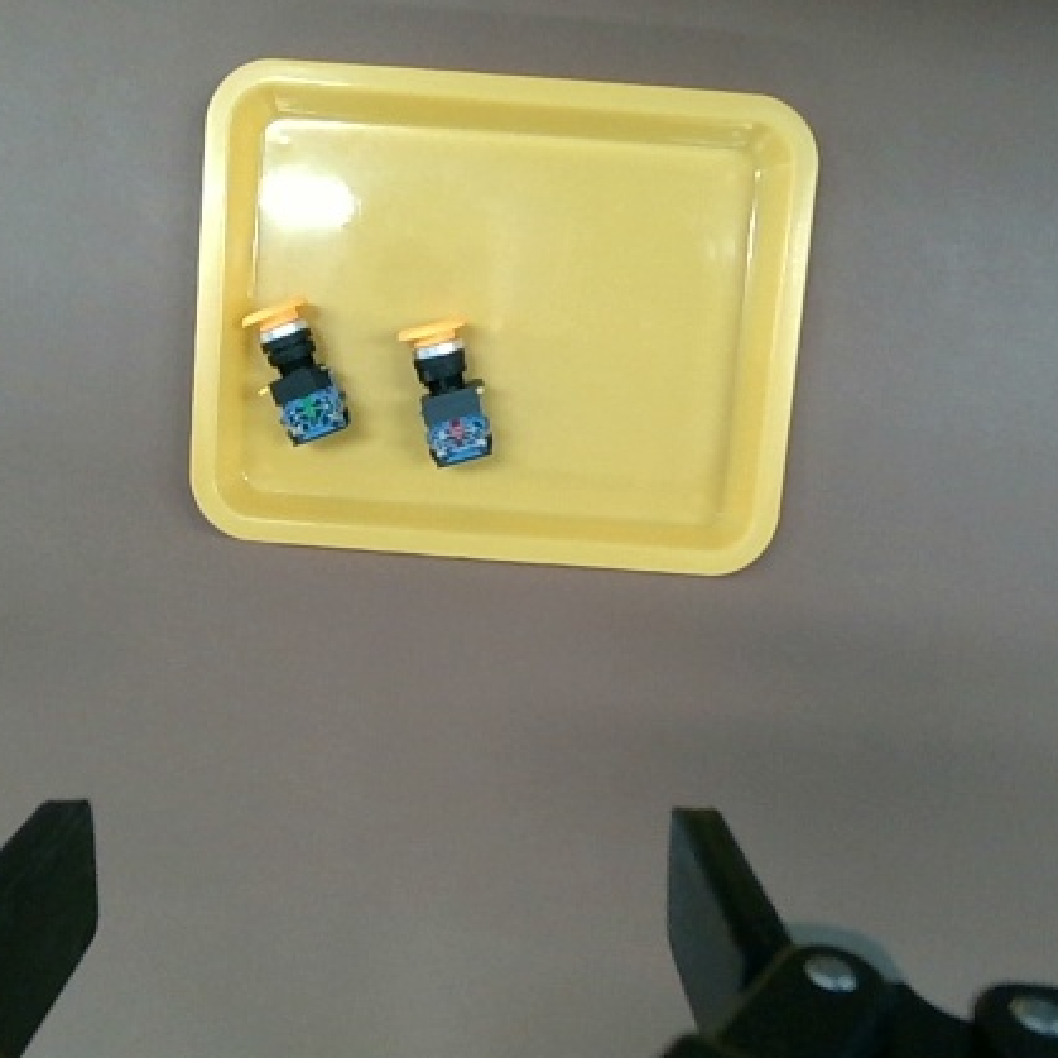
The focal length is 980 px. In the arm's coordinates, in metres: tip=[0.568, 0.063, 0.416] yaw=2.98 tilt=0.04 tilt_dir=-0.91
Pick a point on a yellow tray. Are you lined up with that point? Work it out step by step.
Yellow tray: at (624, 291)
Where the gripper would land: (451, 512)
Error right in the image ≈ 0.103 m
Error up in the image ≈ 0.126 m
Image right, in the arm's axes = (cos(yaw), sin(yaw)) = (cos(2.98), sin(2.98)) = (-0.987, 0.161)
Image up, in the arm's axes = (-sin(yaw), cos(yaw)) = (-0.161, -0.987)
Move = error right × image right + error up × image up = 0.103 × (-0.987, 0.161) + 0.126 × (-0.161, -0.987) = (-0.122, -0.108) m
Goal = tip + move = (0.568, 0.063) + (-0.122, -0.108) = (0.446, -0.045) m
Distance to move = √((-0.122)² + (-0.108)²) = 0.163 m
Lined up (within 0.02 m)? 0.163 ≥ 0.02, so no
